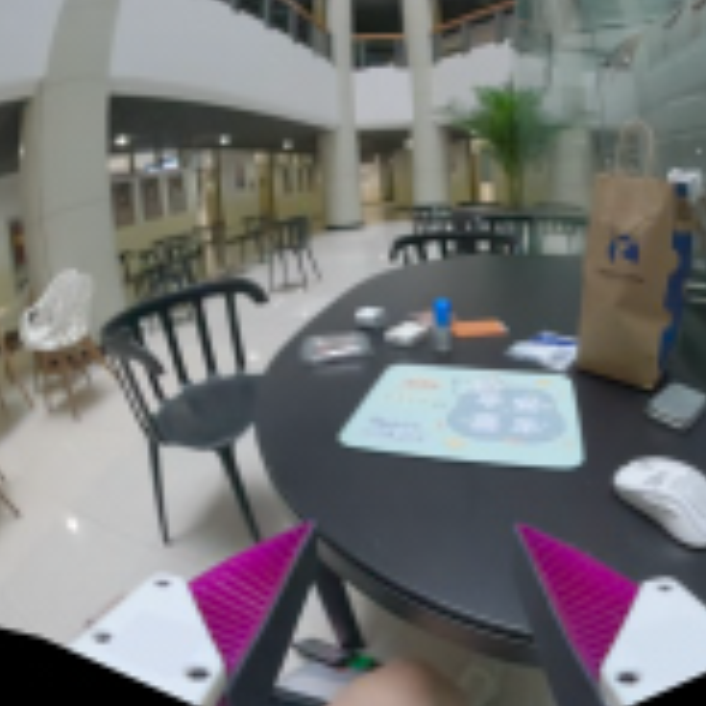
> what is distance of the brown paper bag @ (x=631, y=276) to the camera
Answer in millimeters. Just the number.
439
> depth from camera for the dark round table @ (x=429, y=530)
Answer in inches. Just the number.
12.5
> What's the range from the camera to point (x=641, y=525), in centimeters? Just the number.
26.7
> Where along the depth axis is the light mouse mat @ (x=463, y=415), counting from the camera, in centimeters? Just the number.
47.9
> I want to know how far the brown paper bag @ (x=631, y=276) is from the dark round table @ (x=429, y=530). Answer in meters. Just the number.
0.397
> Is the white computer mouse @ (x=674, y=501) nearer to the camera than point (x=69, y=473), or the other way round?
white computer mouse @ (x=674, y=501)
